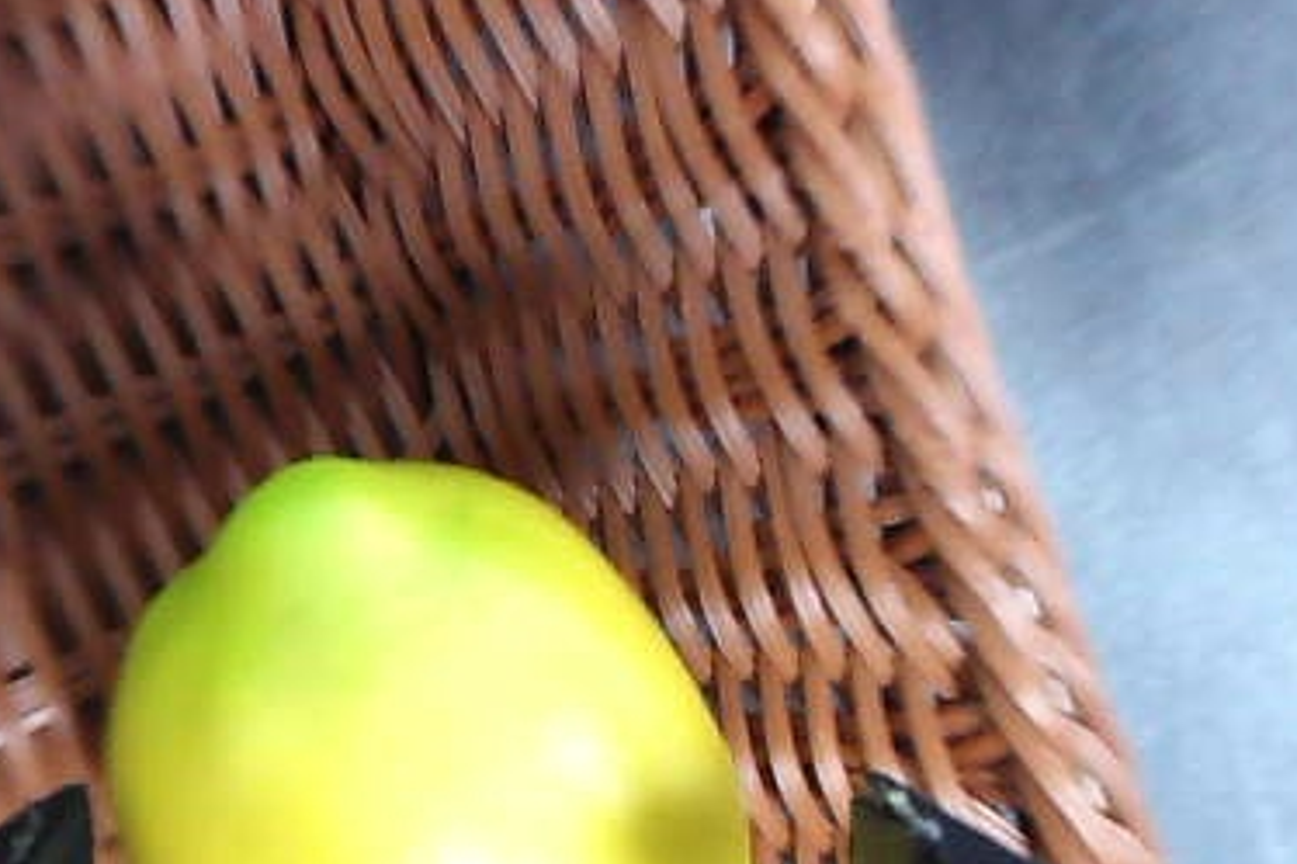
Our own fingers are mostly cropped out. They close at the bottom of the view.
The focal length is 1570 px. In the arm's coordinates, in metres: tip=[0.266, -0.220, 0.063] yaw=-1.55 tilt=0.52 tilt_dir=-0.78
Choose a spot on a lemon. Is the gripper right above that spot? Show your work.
Lemon: at (431, 848)
Where the gripper would land: (476, 834)
Gap right in the image ≈ -0.007 m
Gap up in the image ≈ 0.001 m
Image right, in the arm's axes = (cos(yaw), sin(yaw)) = (cos(-1.55), sin(-1.55)) = (0.021, -1.000)
Image up, in the arm's axes = (-sin(yaw), cos(yaw)) = (1.000, 0.021)
Move = gap right * image right + gap up * image up = -0.007 * (0.021, -1.000) + 0.001 * (1.000, 0.021) = (0.001, 0.007) m
New position = tip + move = (0.266, -0.220) + (0.001, 0.007) = (0.267, -0.213) m
Length of the move = sqrt(0.001^2 + 0.007^2) = 0.007 m
Lined up (within 0.02 m)? 0.007 < 0.02, so yes
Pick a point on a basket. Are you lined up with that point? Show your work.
Basket: at (36, 202)
Where the gripper would land: (476, 834)
Gap right in the image ≈ -0.030 m
Gap up in the image ≈ 0.060 m
Image right, in the arm's axes = (cos(yaw), sin(yaw)) = (cos(-1.55), sin(-1.55)) = (0.021, -1.000)
Image up, in the arm's axes = (-sin(yaw), cos(yaw)) = (1.000, 0.021)
Move = gap right * image right + gap up * image up = -0.030 * (0.021, -1.000) + 0.060 * (1.000, 0.021) = (0.059, 0.031) m
New position = tip + move = (0.266, -0.220) + (0.059, 0.031) = (0.325, -0.189) m
Length of the move = sqrt(0.059^2 + 0.031^2) = 0.067 m
Lined up (within 0.02 m)? 0.067 >= 0.02, so no
